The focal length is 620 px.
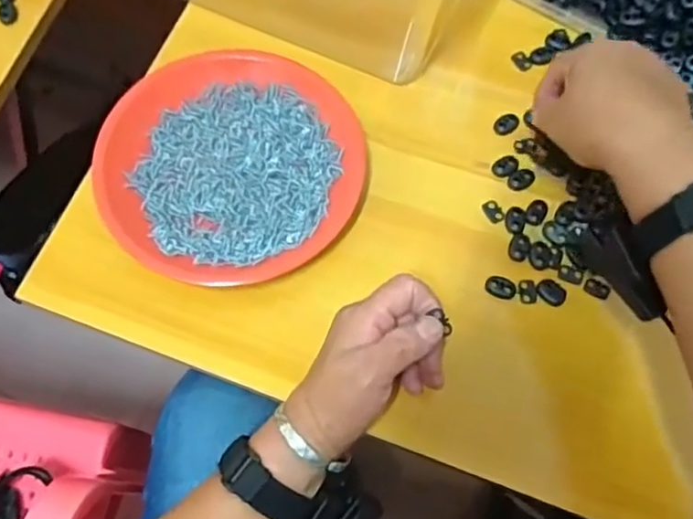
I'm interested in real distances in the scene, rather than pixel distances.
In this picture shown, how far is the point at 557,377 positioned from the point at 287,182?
0.307m

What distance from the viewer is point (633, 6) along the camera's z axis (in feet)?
1.671

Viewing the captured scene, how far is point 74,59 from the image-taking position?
80.4cm

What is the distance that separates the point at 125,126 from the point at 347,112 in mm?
170

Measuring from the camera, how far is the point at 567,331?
579mm

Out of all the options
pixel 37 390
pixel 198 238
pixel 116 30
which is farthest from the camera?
pixel 37 390

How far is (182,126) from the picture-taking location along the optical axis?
0.491 metres

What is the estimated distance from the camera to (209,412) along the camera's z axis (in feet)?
1.417

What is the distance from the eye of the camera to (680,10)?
497mm

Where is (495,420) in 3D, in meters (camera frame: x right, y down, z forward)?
(0.141, 0.154, 0.587)

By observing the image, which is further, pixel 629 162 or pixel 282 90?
pixel 282 90

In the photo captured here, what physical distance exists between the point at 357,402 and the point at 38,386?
30.96 inches

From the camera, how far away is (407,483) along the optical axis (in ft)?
2.784

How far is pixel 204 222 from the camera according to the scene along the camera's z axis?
1.515 ft

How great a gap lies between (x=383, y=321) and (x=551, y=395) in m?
0.274

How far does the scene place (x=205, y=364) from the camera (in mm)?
474

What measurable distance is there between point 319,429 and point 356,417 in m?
0.023

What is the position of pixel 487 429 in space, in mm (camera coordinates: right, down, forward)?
(134, 163, 587)

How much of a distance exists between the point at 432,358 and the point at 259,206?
6.86 inches

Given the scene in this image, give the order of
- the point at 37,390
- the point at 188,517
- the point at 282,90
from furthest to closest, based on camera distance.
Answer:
the point at 37,390
the point at 282,90
the point at 188,517

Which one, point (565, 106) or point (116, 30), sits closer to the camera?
point (565, 106)

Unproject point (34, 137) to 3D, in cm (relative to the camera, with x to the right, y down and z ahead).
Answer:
(-40.6, -15.8, 81.0)

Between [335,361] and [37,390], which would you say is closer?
[335,361]
